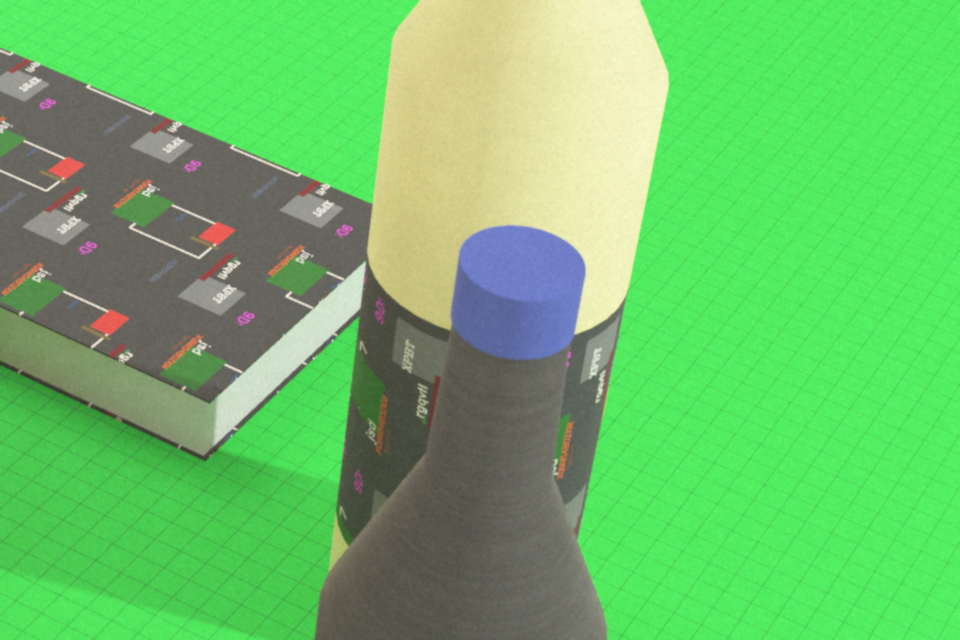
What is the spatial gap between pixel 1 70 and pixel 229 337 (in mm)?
211

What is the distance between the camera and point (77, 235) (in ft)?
3.383

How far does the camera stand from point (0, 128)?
1.086 metres

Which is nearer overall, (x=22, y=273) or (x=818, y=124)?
(x=22, y=273)

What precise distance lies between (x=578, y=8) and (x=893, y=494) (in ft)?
1.099

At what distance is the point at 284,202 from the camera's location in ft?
3.504

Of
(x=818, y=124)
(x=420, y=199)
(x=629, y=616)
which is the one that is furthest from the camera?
(x=818, y=124)

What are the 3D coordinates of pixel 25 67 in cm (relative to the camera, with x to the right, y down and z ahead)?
(-20.4, -11.3, 112.7)

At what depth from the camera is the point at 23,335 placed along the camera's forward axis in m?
0.993

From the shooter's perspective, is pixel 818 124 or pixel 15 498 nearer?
pixel 15 498

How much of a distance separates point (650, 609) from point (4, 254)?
298 millimetres

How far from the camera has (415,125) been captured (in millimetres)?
774

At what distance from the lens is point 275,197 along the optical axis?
1.070 m

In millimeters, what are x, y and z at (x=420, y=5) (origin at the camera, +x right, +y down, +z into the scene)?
(-19, -98, 784)

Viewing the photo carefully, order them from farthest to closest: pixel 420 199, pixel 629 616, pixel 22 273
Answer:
pixel 22 273
pixel 629 616
pixel 420 199

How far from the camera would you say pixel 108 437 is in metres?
0.979

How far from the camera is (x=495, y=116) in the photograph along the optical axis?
29.78 inches

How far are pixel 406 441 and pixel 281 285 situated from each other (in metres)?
0.199

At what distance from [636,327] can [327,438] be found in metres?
0.159

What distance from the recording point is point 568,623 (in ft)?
2.075

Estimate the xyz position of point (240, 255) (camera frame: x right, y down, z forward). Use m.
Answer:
(-0.098, -0.027, 1.034)

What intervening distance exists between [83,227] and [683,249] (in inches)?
10.70
